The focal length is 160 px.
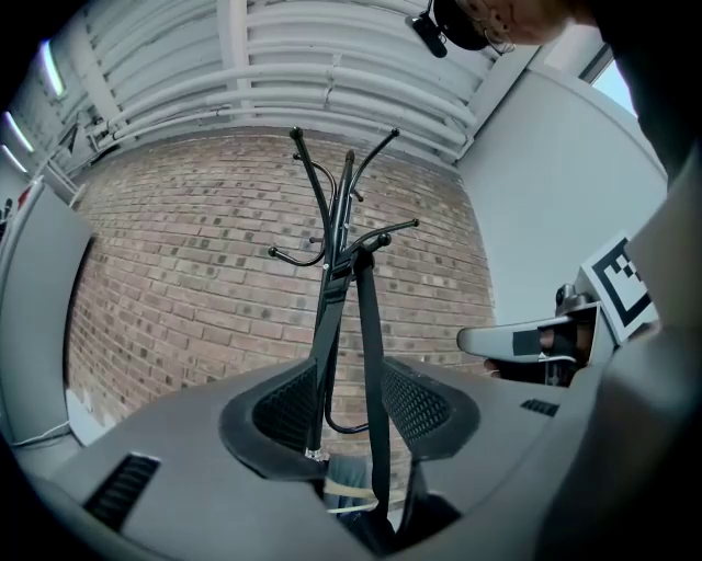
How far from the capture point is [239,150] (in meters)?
0.77

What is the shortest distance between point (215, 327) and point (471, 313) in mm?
1119

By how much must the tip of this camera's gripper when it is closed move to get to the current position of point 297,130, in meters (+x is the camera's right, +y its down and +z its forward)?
(-0.088, -0.280, 0.085)

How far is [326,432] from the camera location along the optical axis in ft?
1.50

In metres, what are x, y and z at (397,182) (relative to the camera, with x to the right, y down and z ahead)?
(0.285, -0.594, 0.907)

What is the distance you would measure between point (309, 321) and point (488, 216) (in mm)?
1259

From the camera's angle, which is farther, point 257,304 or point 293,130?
point 257,304

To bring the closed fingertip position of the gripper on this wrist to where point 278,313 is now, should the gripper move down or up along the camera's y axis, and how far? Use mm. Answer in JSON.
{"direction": "down", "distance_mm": 69}

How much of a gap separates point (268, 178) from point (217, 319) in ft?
2.35

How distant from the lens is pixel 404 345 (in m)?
0.61

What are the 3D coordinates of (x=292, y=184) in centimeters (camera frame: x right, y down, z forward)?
(-29.5, -48.0, 74.5)

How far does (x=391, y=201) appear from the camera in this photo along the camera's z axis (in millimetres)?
838

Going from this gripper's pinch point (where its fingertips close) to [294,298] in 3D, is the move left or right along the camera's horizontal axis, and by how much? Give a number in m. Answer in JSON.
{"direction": "left", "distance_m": 0.212}

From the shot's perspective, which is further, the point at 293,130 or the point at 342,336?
the point at 342,336

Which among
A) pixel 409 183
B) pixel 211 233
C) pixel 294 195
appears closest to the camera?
pixel 211 233

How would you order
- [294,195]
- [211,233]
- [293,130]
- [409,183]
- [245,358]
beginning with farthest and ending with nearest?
[409,183] > [294,195] > [211,233] > [245,358] > [293,130]

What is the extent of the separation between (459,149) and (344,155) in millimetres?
870

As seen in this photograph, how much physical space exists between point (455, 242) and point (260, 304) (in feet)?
3.34

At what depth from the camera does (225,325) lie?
1.638ft

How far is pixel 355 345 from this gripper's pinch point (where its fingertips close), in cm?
50.1

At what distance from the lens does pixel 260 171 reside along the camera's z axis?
73.8cm

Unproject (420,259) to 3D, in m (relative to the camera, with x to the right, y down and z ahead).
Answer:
(0.333, -0.097, 0.752)

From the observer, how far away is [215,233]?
1.930 ft

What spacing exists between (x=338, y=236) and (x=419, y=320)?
0.52 metres

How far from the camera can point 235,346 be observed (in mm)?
487

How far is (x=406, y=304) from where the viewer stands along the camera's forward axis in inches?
26.17

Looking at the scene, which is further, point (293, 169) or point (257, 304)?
point (293, 169)
